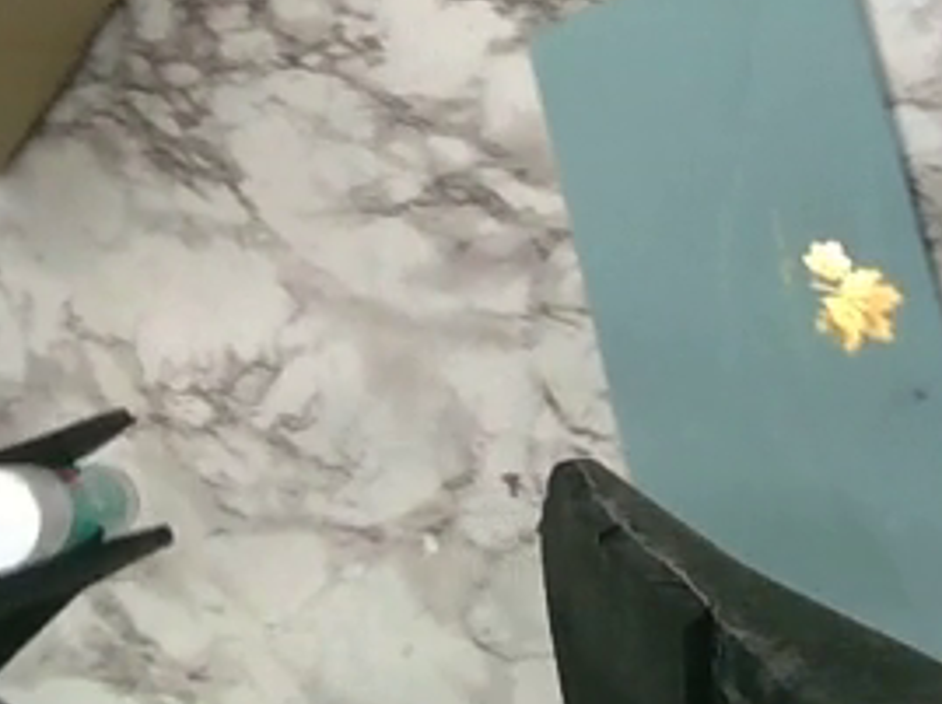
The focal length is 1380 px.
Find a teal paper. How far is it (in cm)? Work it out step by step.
Pixel: (723, 127)
Edge pixels: (607, 365), (932, 279)
Size in the image = sqrt((932 - 607)**2 + (365 - 279)**2) = 336 px
True size ~ 10.5 cm
Depth = focal length * true size / size in the image = 1380 * 10.5 / 336 = 43.1 cm
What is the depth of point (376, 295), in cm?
52.5
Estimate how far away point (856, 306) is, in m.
0.391
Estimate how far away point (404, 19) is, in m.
0.510
